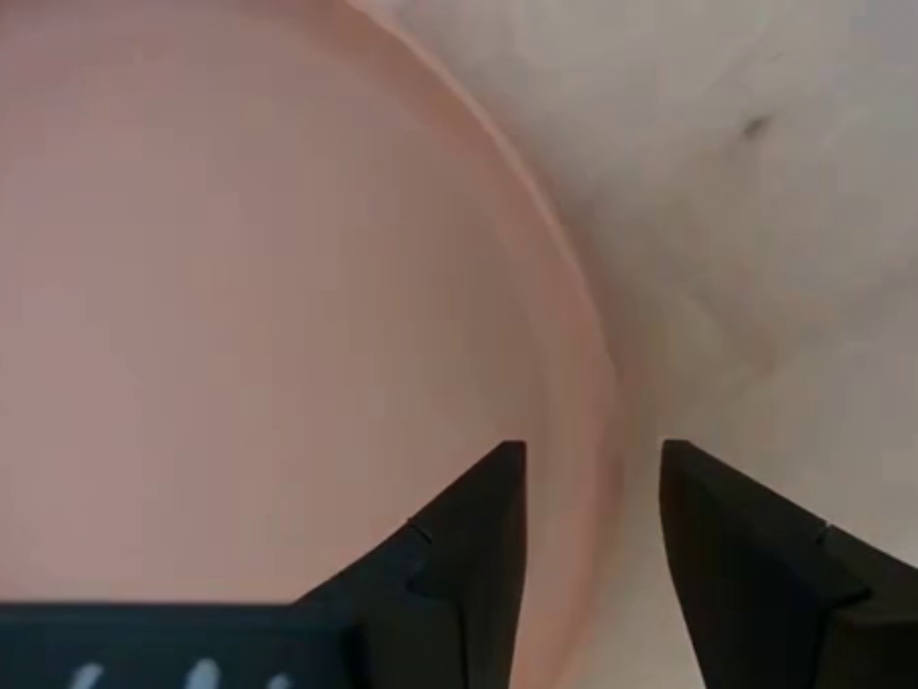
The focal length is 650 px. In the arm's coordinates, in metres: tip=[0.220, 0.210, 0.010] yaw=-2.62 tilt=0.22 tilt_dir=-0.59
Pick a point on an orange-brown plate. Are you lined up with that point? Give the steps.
Orange-brown plate: pixel (187, 302)
Going straight down, the gripper lands at: (594, 464)
Gap right in the picture ≈ -0.077 m
Gap up in the picture ≈ 0.029 m
Picture right, in the arm's axes = (cos(yaw), sin(yaw)) = (cos(-2.62), sin(-2.62)) = (-0.867, -0.498)
Picture up, in the arm's axes = (-sin(yaw), cos(yaw)) = (0.498, -0.867)
Move = gap right × picture right + gap up × picture up = -0.077 × (-0.867, -0.498) + 0.029 × (0.498, -0.867) = (0.081, 0.013) m
New position = tip + move = (0.220, 0.210) + (0.081, 0.013) = (0.301, 0.223) m
Length of the move = √(0.081² + 0.013²) = 0.082 m
Lined up (within 0.02 m)? 0.082 ≥ 0.02, so no
